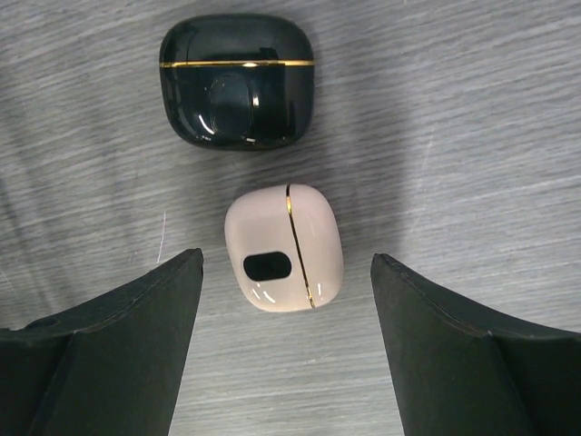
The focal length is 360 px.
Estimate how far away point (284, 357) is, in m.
0.182
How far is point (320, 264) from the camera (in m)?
0.139
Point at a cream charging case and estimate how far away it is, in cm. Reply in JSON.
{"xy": [284, 247], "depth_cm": 13.6}
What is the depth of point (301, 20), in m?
0.127
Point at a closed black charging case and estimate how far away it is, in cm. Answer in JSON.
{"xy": [236, 80], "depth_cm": 11.3}
